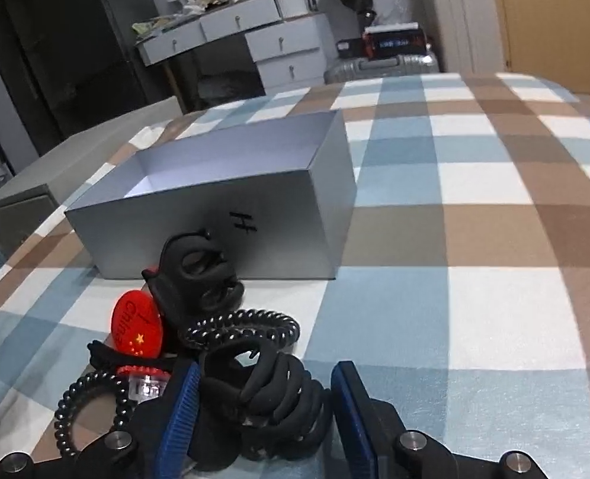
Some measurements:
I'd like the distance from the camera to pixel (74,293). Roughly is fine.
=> 25 cm
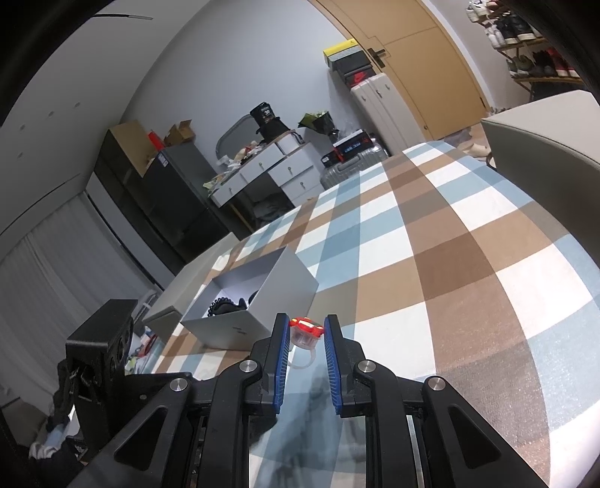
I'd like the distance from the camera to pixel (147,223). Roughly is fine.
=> 230 cm
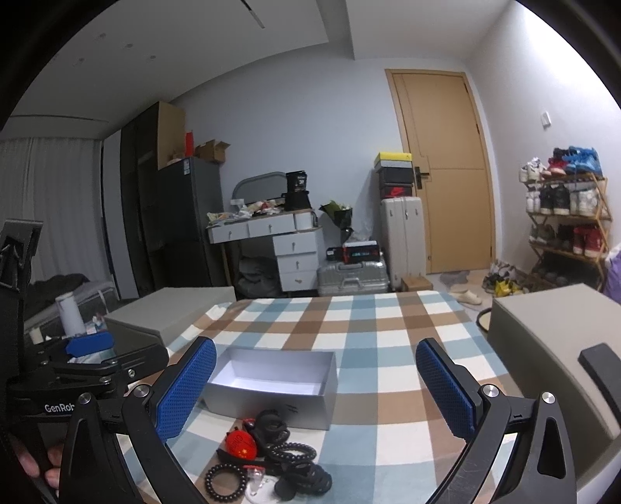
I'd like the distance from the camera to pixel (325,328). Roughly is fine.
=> 53 cm
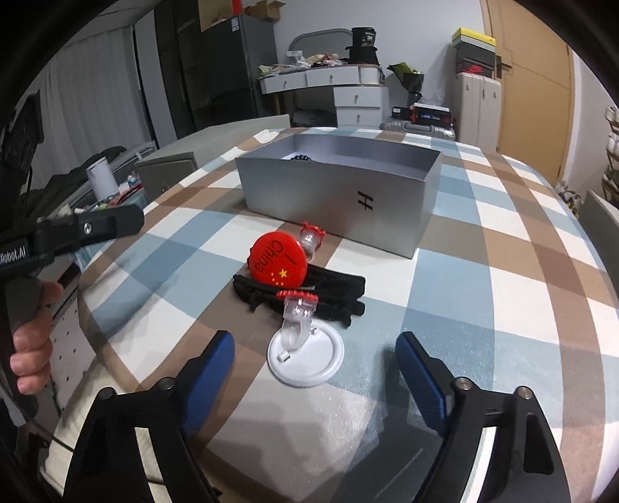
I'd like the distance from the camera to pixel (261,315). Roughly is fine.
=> 15 cm
